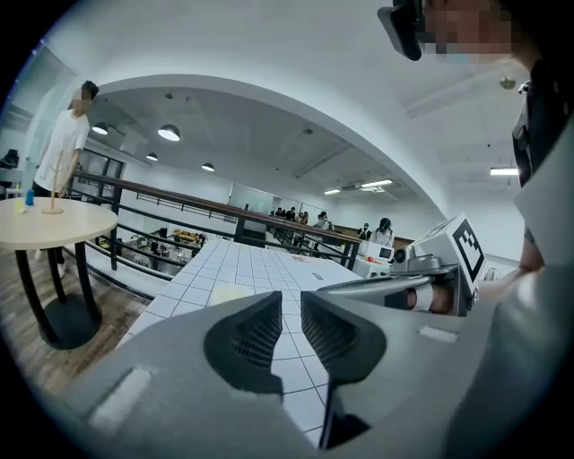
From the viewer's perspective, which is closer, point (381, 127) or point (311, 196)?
point (381, 127)

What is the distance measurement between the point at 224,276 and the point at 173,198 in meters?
0.911

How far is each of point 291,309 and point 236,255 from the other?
0.430 meters

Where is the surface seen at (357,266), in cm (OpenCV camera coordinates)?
(86.1, 49.3, 155.8)

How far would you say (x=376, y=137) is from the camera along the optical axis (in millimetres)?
1326

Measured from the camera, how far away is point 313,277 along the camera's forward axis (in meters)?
0.673

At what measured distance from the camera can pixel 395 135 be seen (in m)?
1.457

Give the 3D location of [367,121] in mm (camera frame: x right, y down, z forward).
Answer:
(969, -1313, 1277)

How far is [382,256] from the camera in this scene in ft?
6.492

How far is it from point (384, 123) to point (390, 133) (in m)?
0.167

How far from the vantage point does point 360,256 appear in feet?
5.990

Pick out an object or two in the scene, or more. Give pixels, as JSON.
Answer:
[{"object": "cup", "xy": [20, 205]}, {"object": "railing", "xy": [224, 215]}]

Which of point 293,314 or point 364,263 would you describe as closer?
point 293,314

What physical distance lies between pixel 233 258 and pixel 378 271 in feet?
5.184

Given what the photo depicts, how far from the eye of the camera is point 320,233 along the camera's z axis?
4.167 feet

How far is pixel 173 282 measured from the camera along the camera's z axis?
0.295m

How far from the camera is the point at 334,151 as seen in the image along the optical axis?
11.927 feet

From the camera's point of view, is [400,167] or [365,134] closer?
[365,134]
